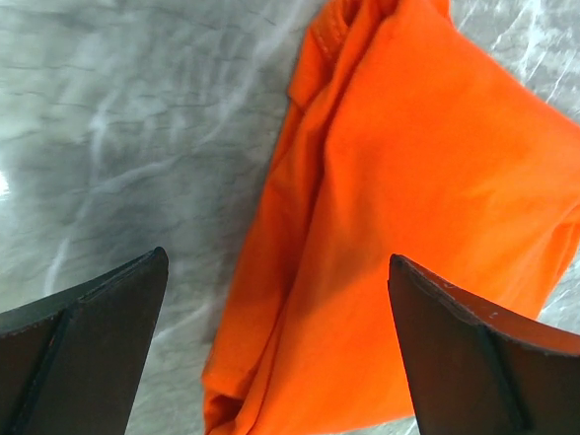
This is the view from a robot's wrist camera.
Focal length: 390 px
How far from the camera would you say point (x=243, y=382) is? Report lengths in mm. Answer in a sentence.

In this image, the depth of point (x=243, y=382) is roughly 166 millimeters.

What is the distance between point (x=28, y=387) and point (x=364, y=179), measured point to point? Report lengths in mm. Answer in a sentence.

The distance from point (x=28, y=387) to point (x=364, y=179) is 115 millimeters.

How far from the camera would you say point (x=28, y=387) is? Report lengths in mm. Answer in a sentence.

Measured from the camera, point (x=28, y=387) is 73 millimeters away.

